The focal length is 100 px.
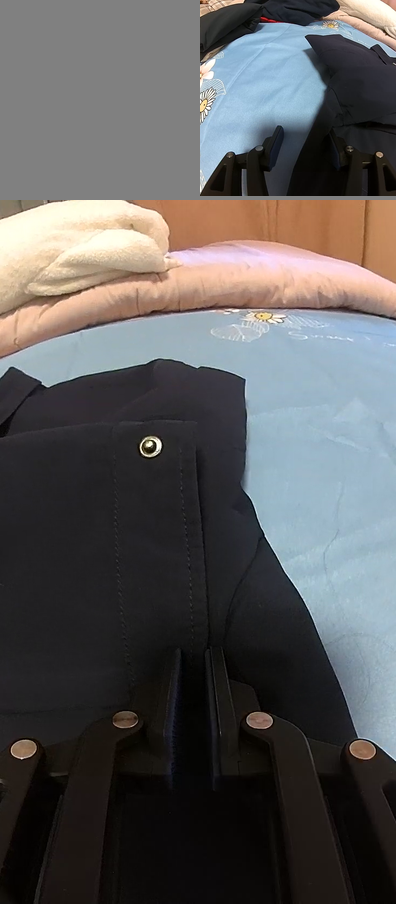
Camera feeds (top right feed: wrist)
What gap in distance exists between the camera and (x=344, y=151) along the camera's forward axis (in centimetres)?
6.6

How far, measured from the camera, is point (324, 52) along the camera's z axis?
0.142m

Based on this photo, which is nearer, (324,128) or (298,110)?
(324,128)

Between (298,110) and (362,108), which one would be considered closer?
(362,108)

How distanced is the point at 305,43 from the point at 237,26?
20.5 cm

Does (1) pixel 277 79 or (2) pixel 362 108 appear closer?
(2) pixel 362 108

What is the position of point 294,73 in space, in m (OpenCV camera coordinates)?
(-0.006, -0.039, 0.166)

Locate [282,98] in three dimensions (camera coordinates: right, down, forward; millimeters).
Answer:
(-21, 0, 139)

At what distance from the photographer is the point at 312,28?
0.306m

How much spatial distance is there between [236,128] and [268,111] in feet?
0.161

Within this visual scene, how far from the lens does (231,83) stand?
0.152 meters

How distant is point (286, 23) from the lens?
1.022 ft

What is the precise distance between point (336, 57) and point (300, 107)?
85 millimetres

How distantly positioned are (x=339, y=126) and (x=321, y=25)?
0.395 meters

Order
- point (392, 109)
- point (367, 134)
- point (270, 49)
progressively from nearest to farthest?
point (392, 109) → point (367, 134) → point (270, 49)

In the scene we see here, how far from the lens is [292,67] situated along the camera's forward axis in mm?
174

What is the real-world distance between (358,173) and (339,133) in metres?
0.070

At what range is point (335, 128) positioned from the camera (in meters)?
0.113

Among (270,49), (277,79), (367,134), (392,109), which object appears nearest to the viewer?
(392,109)

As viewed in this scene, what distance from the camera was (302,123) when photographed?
0.121 meters

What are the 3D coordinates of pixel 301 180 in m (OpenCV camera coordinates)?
(0.002, 0.083, 0.081)

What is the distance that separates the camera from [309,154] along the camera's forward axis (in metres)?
0.096

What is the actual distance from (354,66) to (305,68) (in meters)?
0.086
